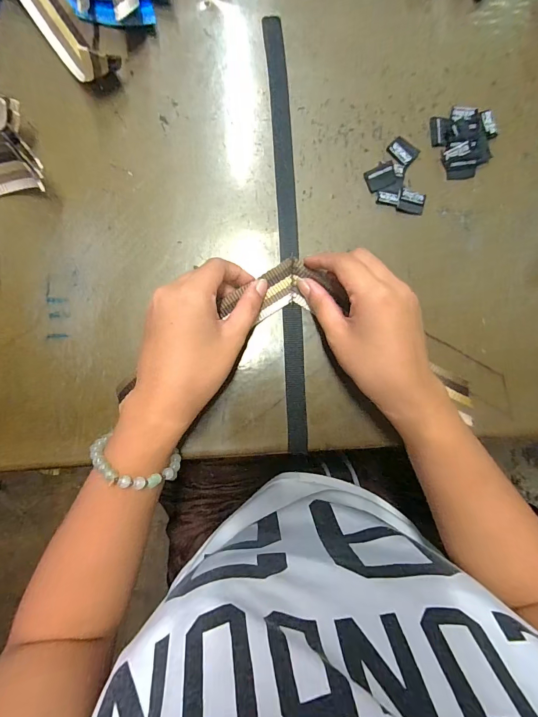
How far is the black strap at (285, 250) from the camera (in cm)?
29.8
